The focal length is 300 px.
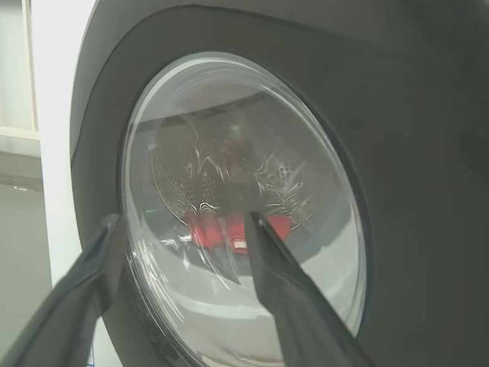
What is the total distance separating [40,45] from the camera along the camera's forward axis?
0.352m

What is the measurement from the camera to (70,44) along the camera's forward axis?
357 millimetres

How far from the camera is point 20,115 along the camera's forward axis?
1.208 metres

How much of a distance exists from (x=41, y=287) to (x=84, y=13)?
2.522 feet

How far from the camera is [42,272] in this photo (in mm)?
825

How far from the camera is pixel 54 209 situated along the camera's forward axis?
434mm

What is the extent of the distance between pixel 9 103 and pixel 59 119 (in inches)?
45.38

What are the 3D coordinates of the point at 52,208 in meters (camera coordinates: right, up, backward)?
(-0.304, -0.040, -0.432)

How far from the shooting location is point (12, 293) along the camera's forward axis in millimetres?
721

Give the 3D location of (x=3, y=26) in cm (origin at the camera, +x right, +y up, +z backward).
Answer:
(-97.0, 65.1, -106.4)

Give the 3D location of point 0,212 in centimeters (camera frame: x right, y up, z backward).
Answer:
(-101.1, -12.2, -108.0)

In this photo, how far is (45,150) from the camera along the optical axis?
0.403 m

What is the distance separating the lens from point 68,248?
1.508ft

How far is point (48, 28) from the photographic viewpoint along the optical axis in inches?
13.75
